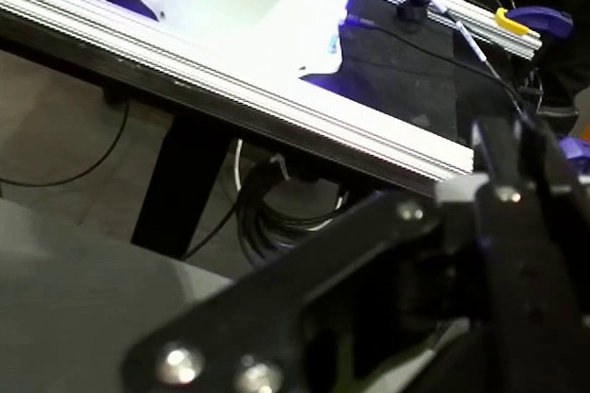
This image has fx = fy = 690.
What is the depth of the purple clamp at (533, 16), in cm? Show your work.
Physical size ~ 7.3 cm
Endpoints: (511, 10), (572, 29)
Size in the image = sqrt((572 - 511)**2 + (29 - 10)**2) = 64 px
Depth = focal length * physical size / size in the image = 690 * 7.3 / 64 = 78.7 cm
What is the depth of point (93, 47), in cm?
52.1
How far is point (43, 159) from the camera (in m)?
1.369
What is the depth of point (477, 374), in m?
0.086
